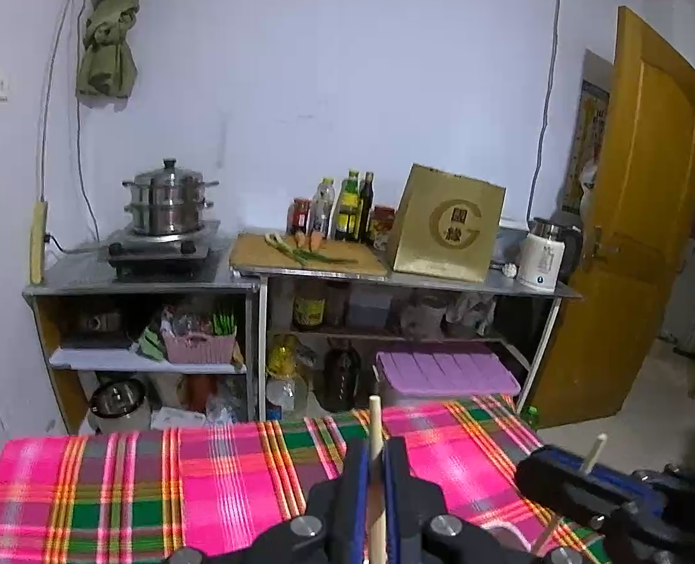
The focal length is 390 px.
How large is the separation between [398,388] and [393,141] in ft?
3.006

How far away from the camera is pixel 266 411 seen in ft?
4.364

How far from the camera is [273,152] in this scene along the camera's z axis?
53.96 inches

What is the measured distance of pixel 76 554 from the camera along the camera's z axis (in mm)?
244

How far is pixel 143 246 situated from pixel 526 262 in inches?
47.60

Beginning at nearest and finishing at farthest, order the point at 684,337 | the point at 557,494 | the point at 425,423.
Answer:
the point at 557,494 < the point at 425,423 < the point at 684,337

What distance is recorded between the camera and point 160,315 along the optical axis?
1.109 m

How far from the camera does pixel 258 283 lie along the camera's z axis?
1.034m

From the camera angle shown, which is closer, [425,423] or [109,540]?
[109,540]

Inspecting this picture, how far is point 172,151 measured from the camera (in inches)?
50.79

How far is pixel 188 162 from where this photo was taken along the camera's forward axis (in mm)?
1318

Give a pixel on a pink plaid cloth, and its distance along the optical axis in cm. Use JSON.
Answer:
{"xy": [157, 496], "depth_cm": 34.5}

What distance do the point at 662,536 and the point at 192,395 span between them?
1.479 metres

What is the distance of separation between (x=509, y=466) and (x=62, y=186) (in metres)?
1.431

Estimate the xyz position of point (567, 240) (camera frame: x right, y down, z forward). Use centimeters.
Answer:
(75.2, -17.0, 119.4)

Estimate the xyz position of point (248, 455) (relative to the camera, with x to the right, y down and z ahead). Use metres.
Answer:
(-0.124, 0.208, 0.431)

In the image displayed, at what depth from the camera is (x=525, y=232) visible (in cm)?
133.0

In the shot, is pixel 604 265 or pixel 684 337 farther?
pixel 684 337
